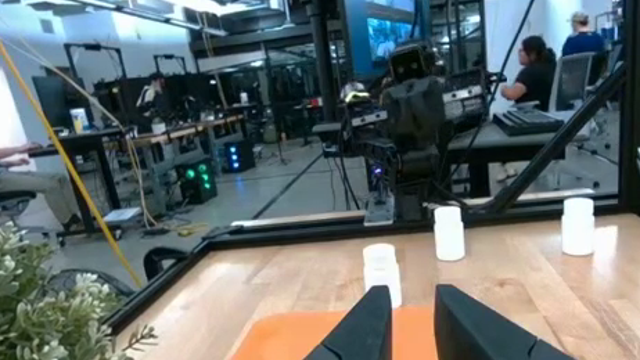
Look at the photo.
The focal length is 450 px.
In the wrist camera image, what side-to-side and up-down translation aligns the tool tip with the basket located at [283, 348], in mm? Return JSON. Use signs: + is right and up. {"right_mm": -81, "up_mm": -174}
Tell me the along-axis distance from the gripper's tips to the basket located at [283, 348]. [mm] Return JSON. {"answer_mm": 221}
